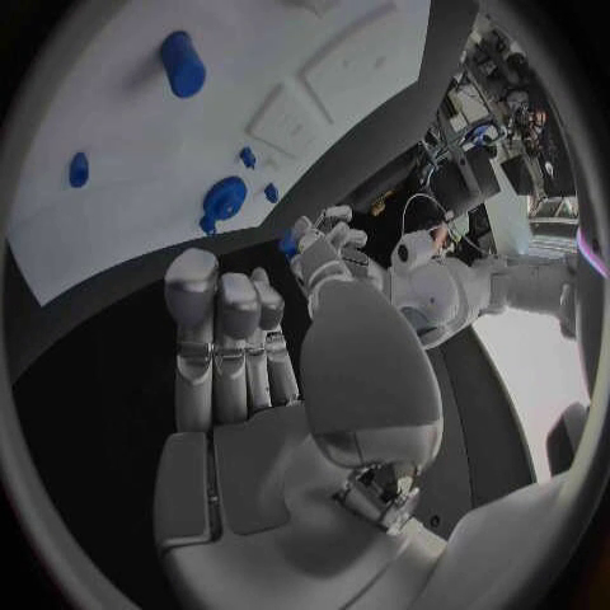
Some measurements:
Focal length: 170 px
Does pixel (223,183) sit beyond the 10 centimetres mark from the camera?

yes

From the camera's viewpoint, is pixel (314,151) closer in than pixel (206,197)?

no

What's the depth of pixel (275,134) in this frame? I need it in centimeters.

about 14.9 centimetres

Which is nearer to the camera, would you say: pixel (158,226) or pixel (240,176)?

pixel (158,226)

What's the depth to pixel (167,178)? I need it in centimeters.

about 11.3 centimetres

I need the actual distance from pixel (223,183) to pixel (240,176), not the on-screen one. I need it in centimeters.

about 2.9 centimetres

